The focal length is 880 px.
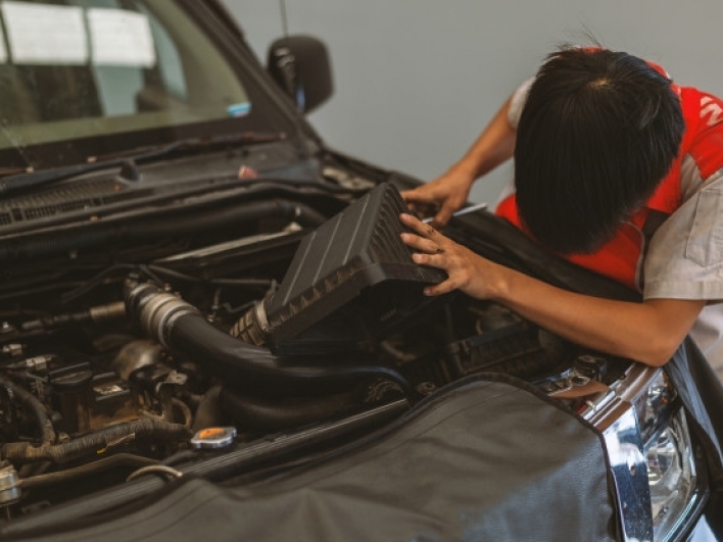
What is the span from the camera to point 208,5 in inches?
82.6

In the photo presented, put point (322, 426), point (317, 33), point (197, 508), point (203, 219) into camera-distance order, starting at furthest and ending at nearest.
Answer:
point (317, 33) > point (203, 219) > point (322, 426) > point (197, 508)

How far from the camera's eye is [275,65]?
7.14 ft

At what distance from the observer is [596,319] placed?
1.33 m

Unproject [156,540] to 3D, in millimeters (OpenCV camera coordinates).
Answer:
(-197, 260, 850)

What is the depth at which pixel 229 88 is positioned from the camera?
79.3 inches

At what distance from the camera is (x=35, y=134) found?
5.62ft

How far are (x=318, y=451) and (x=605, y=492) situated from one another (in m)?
0.35

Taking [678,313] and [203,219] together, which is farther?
[203,219]

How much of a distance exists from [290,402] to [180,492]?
334 millimetres

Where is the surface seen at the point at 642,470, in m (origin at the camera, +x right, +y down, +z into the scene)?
(0.37, 0.26, 1.17)

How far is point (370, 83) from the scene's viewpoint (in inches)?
149

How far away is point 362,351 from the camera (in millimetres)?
1271

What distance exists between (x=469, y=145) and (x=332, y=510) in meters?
2.77

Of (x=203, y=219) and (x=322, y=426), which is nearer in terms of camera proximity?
(x=322, y=426)

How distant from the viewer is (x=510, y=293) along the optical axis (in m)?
1.35

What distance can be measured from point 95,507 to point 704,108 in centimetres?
112

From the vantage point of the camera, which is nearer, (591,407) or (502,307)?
(591,407)

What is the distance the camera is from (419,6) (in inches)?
139

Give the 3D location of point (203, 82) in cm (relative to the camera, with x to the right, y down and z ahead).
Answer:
(-36, -43, 201)

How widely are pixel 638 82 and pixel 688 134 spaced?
0.18 metres

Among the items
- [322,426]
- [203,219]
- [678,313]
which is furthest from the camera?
[203,219]

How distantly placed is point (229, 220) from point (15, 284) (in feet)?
1.26
